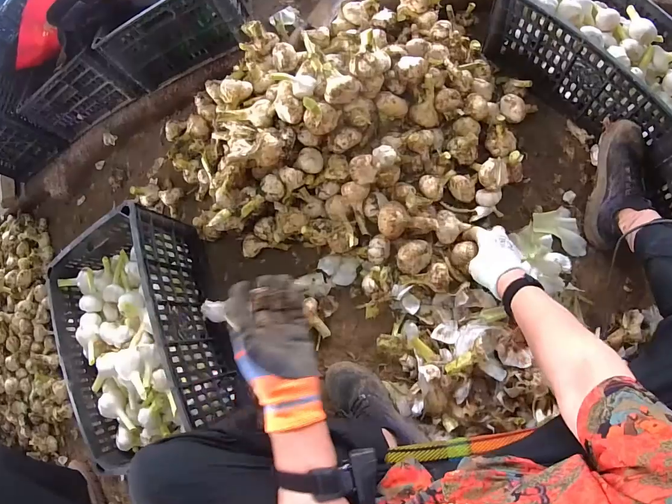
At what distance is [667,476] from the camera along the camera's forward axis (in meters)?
0.128

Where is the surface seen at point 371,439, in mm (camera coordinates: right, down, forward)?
(46, 269, 485)

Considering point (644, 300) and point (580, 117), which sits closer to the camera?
point (644, 300)

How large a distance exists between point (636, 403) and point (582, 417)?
0.058 m

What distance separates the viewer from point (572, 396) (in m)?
0.289

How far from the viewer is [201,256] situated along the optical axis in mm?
738

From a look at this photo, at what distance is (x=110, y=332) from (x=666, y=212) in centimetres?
111.4

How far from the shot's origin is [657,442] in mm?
158

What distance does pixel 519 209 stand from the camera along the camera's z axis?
2.081ft

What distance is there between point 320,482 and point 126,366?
390 mm

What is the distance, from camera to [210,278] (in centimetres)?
73.6

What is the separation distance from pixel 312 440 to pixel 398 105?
52.6cm

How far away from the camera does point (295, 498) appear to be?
0.313 metres

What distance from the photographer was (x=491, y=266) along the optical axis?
1.689ft

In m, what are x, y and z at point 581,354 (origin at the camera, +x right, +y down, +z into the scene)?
(0.245, 0.098, 0.301)

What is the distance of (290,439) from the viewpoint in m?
0.345

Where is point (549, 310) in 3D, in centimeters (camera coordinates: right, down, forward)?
(24.4, 6.4, 37.2)

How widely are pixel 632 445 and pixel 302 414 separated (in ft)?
1.010

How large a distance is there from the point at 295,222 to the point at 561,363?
1.564ft
